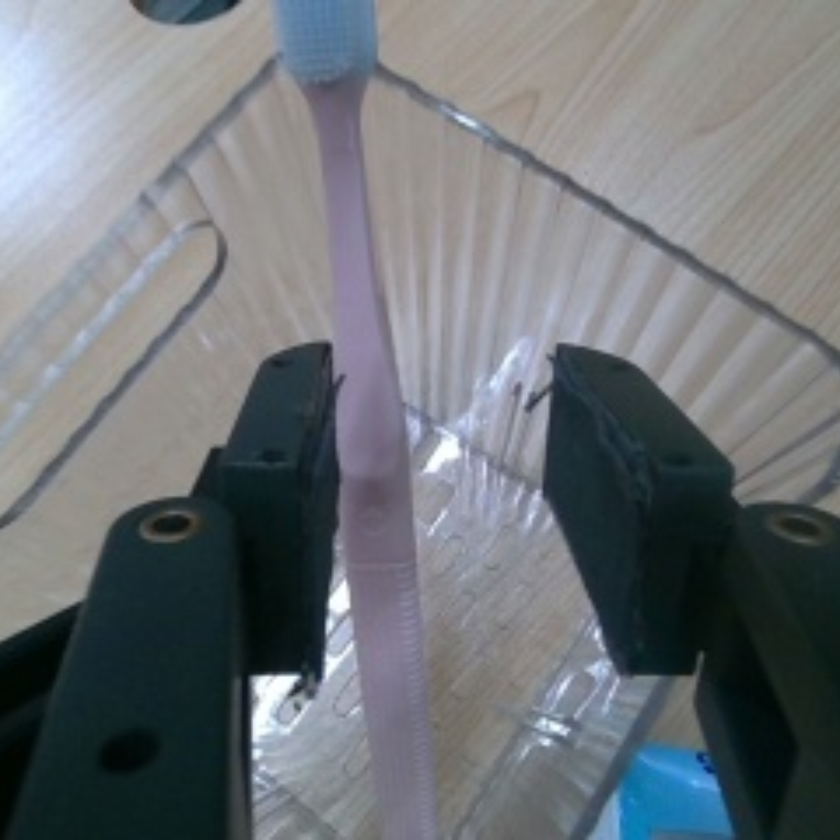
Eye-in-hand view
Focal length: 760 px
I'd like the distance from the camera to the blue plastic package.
It's 15.9 cm away.

